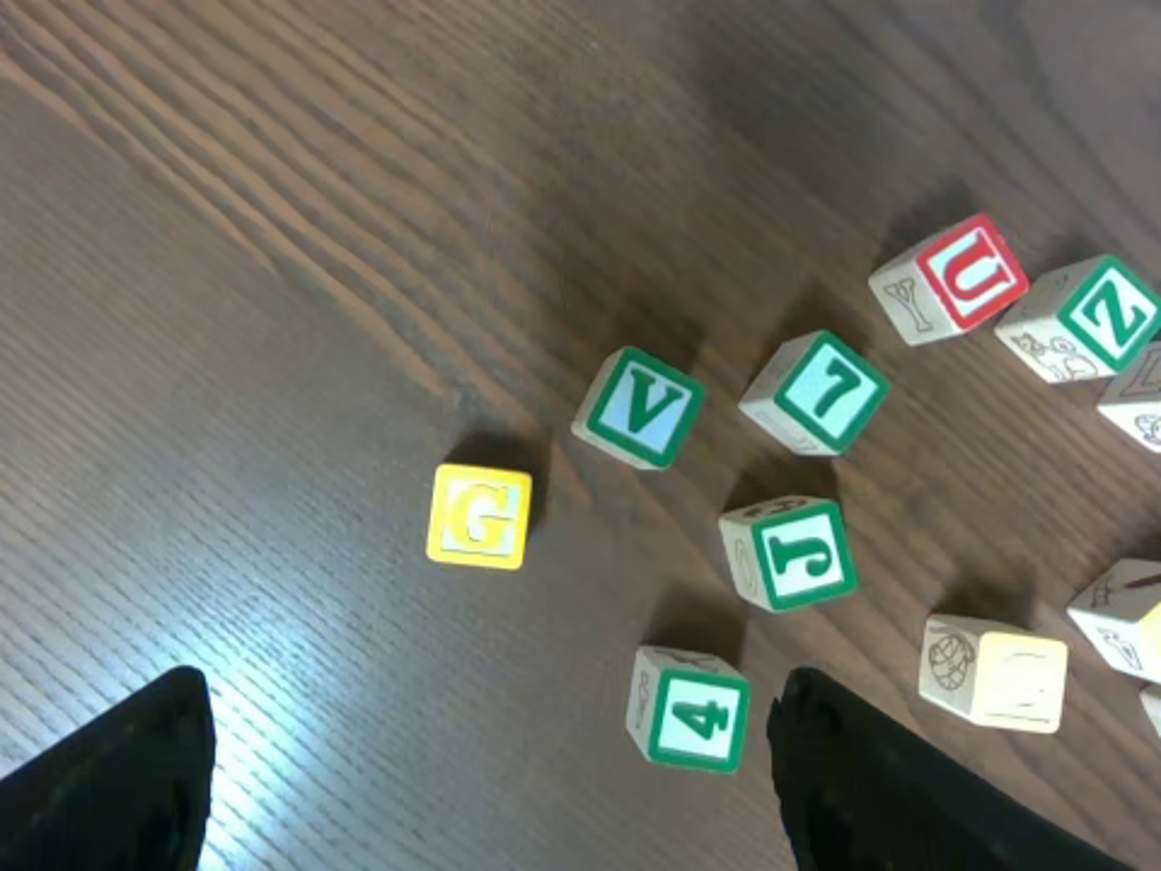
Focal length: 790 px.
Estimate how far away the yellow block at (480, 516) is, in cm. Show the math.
Real size ≈ 3.0 cm
Edges: (430, 511), (527, 522)
Apparent size = √((527 − 430)² + (522 − 511)²) = 98 px
Distance from the camera = focal length × real size ÷ apparent size = 790 × 3.0 ÷ 98 = 24.2 cm
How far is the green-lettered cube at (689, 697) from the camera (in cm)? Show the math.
Real size ≈ 3.5 cm
Edges: (678, 766), (697, 654)
Apparent size = √((697 − 678)² + (766 − 654)²) = 114 px
Distance from the camera = focal length × real size ÷ apparent size = 790 × 3.5 ÷ 114 = 24.3 cm
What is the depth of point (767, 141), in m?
0.285
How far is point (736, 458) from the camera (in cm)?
28.1
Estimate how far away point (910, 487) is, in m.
0.284
